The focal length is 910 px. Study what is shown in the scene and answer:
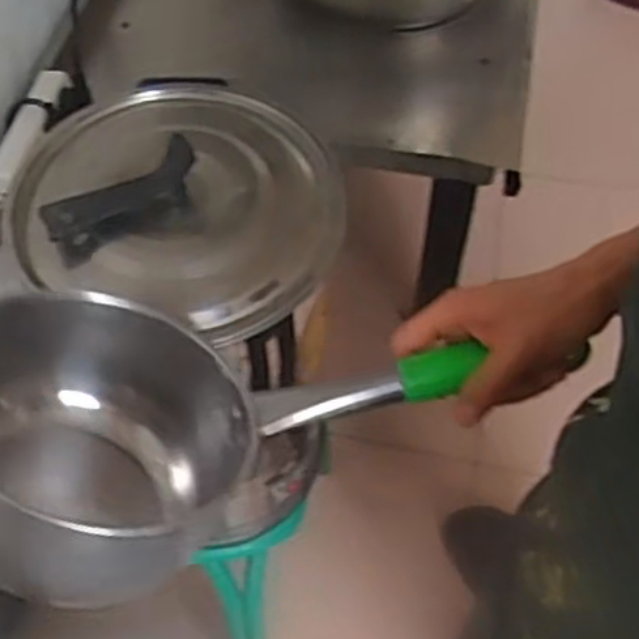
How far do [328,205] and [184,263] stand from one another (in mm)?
119

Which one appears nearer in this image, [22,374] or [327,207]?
[22,374]

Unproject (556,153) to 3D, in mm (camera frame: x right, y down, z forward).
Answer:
(466, -332, 1842)

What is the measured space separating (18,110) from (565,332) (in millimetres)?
652

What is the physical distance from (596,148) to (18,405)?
1.57 metres

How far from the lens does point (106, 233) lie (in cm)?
63.7

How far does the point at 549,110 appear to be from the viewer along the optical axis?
72.90 inches

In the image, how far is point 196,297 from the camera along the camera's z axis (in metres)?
0.62

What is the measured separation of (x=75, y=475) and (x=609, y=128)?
1583mm

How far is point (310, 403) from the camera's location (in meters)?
0.52

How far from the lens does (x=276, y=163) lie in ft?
2.25

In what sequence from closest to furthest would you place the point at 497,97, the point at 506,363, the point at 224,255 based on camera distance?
the point at 506,363 < the point at 224,255 < the point at 497,97

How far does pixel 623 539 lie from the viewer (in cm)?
34.9

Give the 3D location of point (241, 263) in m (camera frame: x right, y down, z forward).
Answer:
(-0.056, -0.040, 0.642)

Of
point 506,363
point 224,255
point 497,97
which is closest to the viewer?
point 506,363

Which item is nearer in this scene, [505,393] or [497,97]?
[505,393]

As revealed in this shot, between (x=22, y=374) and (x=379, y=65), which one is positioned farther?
(x=379, y=65)

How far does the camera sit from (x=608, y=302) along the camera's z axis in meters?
0.53

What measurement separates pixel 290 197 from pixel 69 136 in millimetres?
184

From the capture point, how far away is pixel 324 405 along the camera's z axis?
20.53 inches

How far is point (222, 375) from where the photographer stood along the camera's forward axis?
0.53 meters

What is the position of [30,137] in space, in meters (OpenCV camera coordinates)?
(-0.306, -0.192, 0.926)

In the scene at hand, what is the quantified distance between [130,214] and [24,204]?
8.4 cm
